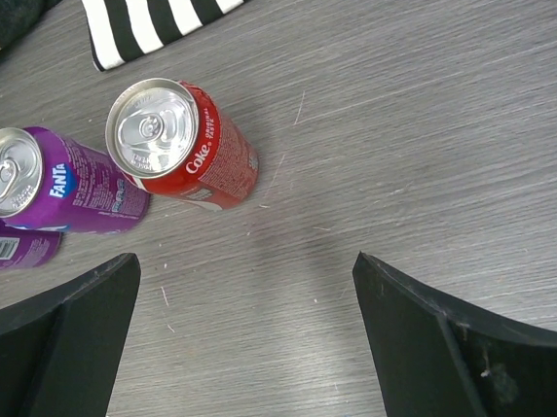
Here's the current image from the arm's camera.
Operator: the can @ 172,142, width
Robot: Approx. 6.0 cm.
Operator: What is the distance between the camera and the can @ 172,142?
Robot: Approx. 19.7 cm.
